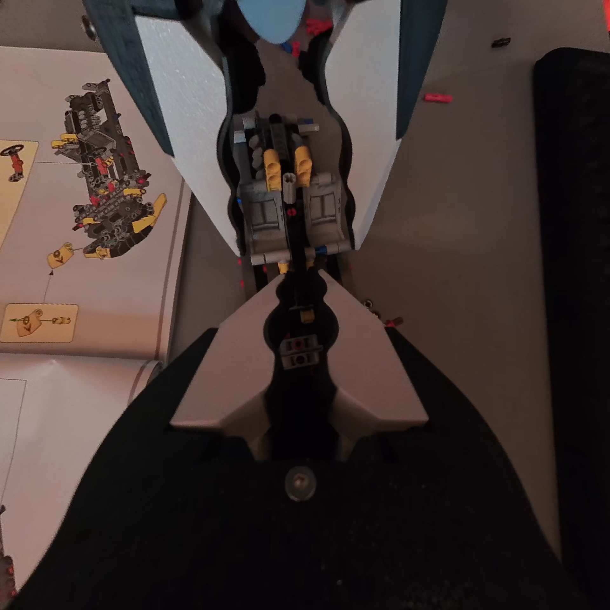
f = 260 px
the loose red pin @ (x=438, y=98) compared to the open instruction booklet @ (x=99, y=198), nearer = open instruction booklet
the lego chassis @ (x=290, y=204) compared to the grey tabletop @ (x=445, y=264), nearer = lego chassis
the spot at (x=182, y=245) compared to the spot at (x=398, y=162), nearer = spot at (x=182, y=245)
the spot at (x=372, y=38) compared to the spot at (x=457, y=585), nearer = spot at (x=457, y=585)
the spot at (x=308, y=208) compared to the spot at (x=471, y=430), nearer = spot at (x=471, y=430)
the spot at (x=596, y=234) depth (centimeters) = 17.5
